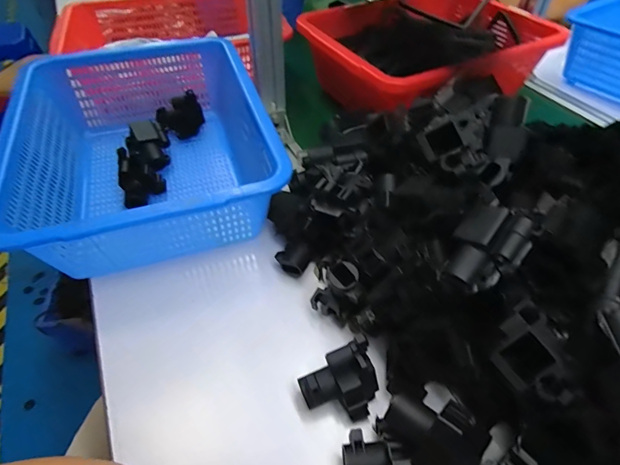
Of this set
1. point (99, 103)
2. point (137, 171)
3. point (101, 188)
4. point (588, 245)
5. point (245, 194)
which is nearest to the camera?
point (588, 245)

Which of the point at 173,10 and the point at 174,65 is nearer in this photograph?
the point at 174,65

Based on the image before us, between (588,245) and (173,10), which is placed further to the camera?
(173,10)

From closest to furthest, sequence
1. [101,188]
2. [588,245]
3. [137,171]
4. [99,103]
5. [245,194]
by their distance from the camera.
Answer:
[588,245], [245,194], [137,171], [101,188], [99,103]

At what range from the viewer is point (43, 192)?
47.5 cm

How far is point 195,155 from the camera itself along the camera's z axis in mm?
614

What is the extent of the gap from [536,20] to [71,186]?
2.663 ft

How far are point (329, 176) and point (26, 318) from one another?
52.58 inches

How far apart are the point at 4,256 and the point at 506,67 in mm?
1765

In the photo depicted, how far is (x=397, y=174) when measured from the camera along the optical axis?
0.431 meters

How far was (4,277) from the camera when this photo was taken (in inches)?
57.14

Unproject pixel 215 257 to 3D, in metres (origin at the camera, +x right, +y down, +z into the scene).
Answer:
(-0.120, 0.032, 0.482)

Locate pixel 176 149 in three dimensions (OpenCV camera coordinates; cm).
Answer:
(-21.1, -13.0, 60.9)

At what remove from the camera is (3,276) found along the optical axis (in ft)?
4.787

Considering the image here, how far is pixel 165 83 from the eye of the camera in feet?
2.149

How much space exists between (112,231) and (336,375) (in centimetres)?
25.4

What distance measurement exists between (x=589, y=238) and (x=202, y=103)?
590 millimetres

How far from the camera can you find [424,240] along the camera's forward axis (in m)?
0.380

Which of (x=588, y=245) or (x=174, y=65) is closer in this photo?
(x=588, y=245)

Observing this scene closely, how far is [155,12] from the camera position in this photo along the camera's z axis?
34.66 inches

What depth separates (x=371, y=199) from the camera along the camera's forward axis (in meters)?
0.426

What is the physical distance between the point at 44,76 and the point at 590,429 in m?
0.758

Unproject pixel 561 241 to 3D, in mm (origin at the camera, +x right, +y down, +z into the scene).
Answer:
(200, 7, 311)
